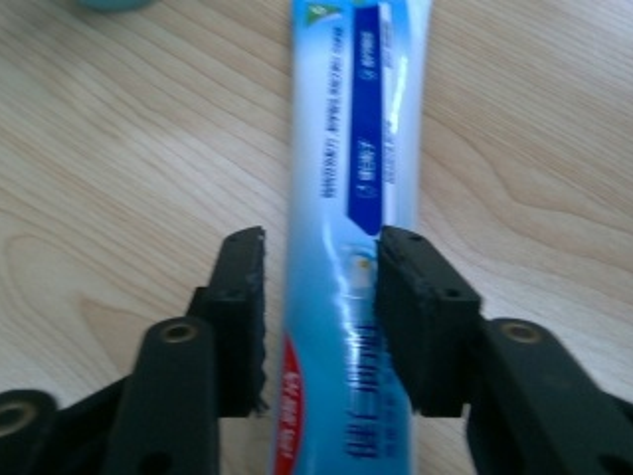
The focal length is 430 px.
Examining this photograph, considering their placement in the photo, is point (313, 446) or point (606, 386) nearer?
point (313, 446)

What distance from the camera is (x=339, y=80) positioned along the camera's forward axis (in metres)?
0.146

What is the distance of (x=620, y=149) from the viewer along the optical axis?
16.4 centimetres

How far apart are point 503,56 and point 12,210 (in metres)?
0.207

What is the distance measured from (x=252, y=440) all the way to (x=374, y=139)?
10.3 cm

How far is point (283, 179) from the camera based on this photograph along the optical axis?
0.164 m

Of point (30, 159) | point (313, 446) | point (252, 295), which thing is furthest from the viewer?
point (30, 159)

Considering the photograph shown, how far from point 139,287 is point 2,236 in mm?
63

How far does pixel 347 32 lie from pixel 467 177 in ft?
0.222

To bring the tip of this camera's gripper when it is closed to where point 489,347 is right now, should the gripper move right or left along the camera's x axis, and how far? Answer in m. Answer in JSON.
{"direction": "right", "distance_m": 0.026}

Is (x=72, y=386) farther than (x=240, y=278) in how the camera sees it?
Yes

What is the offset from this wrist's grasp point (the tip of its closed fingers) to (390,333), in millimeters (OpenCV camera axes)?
(15, 13, -22)

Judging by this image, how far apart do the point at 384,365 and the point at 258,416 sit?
0.061m

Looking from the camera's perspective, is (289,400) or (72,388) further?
(72,388)

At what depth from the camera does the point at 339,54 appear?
0.149m

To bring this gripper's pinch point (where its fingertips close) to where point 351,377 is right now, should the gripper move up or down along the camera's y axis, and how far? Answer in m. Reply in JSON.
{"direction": "down", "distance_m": 0.027}

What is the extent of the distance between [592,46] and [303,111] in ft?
0.405

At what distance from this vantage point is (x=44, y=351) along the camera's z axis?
14.5cm

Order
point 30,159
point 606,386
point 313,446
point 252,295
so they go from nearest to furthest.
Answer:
point 252,295
point 313,446
point 606,386
point 30,159

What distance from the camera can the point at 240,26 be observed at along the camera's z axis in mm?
189

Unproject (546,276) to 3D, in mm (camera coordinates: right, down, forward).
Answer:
(77, 13, 150)

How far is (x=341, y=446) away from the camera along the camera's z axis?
0.365 ft

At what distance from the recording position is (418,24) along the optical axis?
0.159 metres

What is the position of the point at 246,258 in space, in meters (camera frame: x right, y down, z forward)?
(-0.014, 0.004, 0.087)

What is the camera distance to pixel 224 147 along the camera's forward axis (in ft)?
0.556

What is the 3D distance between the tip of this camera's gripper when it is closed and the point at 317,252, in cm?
1.5

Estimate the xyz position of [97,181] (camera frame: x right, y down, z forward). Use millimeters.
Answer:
(-88, -23, 166)
